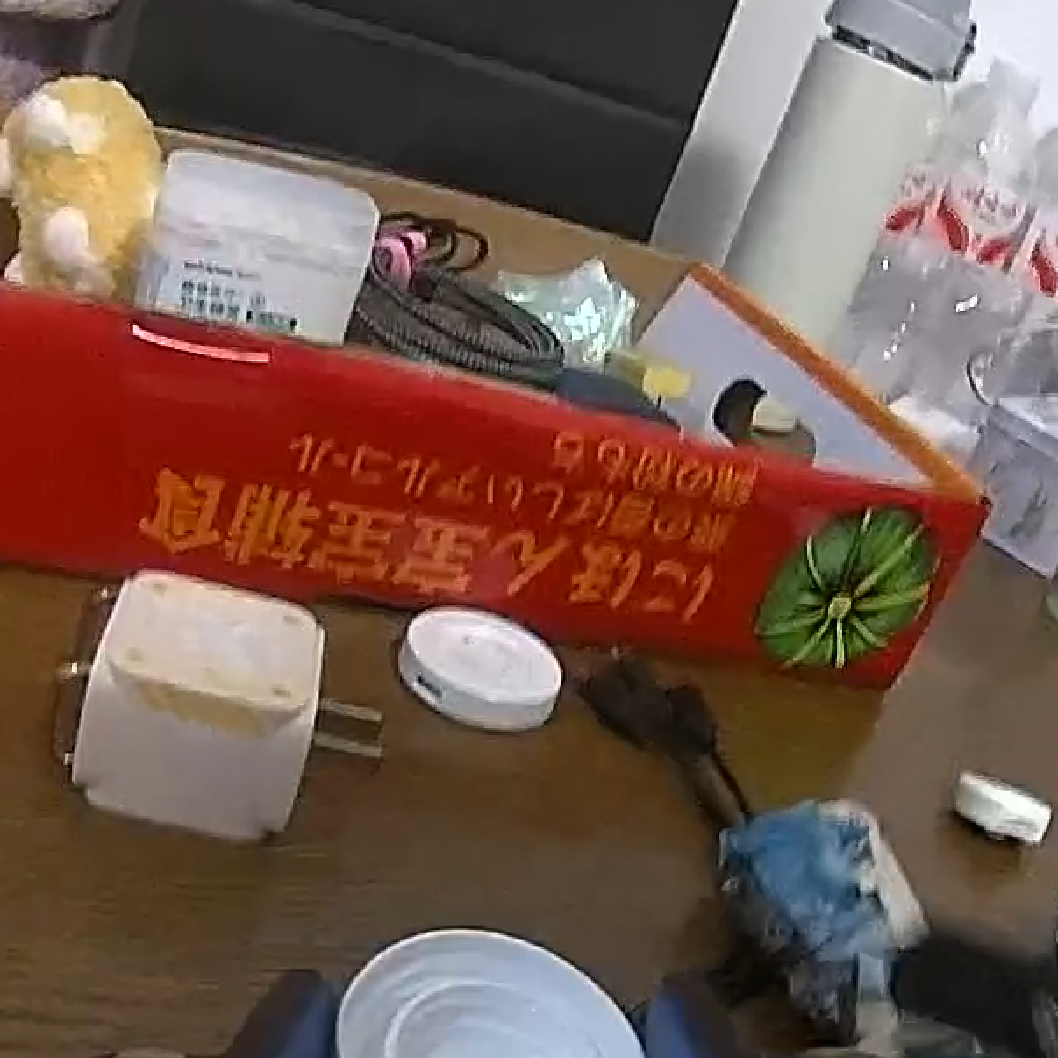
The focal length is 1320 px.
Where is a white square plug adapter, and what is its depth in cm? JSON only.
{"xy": [199, 711], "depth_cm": 23.2}
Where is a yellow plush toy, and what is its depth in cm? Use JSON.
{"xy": [79, 185], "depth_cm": 39.2}
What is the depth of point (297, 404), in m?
0.292
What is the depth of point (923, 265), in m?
0.686
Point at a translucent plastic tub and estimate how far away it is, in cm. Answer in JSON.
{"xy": [260, 246], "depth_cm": 35.5}
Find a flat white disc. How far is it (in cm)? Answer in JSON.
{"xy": [483, 671], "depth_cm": 31.4}
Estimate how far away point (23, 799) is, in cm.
23.8
